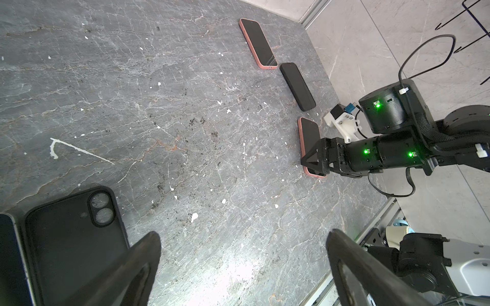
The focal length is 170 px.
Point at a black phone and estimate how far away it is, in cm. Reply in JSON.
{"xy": [297, 86], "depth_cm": 51.2}
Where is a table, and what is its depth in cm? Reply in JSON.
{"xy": [159, 105], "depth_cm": 28.5}
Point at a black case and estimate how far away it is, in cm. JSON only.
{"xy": [71, 238], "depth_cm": 18.4}
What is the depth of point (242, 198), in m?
0.304
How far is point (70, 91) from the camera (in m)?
0.230
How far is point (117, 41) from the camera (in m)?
0.287
